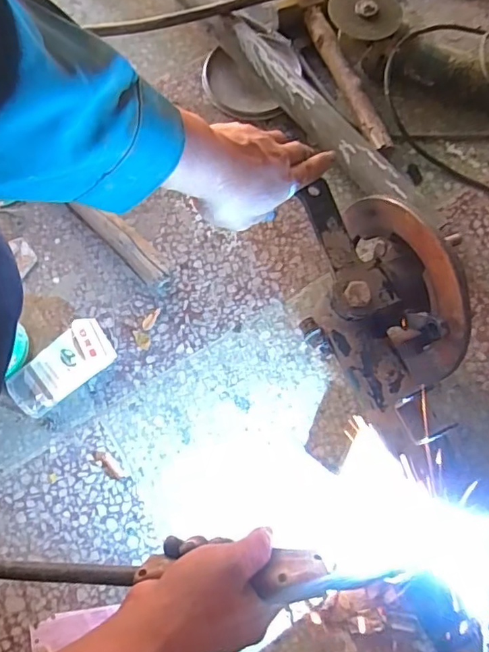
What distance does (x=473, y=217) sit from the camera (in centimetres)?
73.5

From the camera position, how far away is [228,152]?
43.3 cm

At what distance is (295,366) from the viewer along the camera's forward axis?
65.5 centimetres

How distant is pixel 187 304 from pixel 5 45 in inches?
17.45

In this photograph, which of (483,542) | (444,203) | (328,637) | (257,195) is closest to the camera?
(257,195)

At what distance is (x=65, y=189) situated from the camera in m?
0.347

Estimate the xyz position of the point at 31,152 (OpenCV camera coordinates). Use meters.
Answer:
(-0.123, -0.100, 0.293)

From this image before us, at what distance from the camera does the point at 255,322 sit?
67.0 centimetres

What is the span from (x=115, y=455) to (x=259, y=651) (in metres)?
0.254

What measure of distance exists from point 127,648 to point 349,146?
0.610 metres

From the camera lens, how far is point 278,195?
0.484 metres

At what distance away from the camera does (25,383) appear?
61.9 cm

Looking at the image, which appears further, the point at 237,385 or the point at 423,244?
the point at 237,385

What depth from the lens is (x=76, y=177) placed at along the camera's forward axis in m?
0.338

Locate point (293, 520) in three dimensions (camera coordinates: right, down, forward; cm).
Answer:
(5.3, 21.4, 59.3)

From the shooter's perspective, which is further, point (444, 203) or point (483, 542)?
point (444, 203)

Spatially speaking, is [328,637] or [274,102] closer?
[328,637]

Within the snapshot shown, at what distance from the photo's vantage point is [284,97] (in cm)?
72.9

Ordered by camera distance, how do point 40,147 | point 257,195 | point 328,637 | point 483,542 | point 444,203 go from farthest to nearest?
point 444,203, point 328,637, point 483,542, point 257,195, point 40,147

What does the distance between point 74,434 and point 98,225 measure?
10.15 inches

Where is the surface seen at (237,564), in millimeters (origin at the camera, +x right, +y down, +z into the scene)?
(-6, 179, 404)

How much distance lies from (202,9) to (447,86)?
0.370 meters

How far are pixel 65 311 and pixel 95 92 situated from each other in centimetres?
41.0
